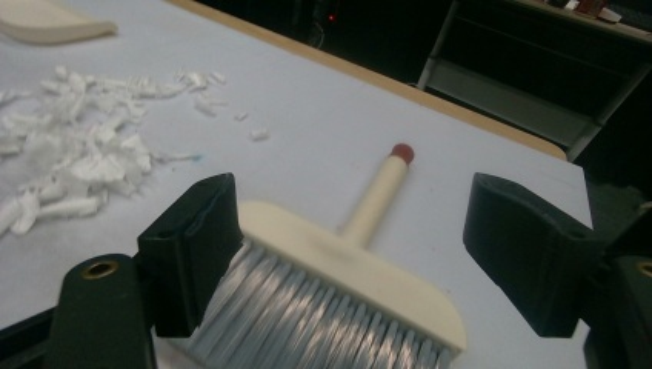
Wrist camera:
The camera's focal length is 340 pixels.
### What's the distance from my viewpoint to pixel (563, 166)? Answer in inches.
15.4in

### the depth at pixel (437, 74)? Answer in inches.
63.8in

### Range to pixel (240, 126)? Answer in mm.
323mm

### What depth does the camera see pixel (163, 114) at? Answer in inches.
12.3in

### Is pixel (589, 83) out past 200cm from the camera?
No

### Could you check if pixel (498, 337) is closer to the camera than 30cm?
Yes

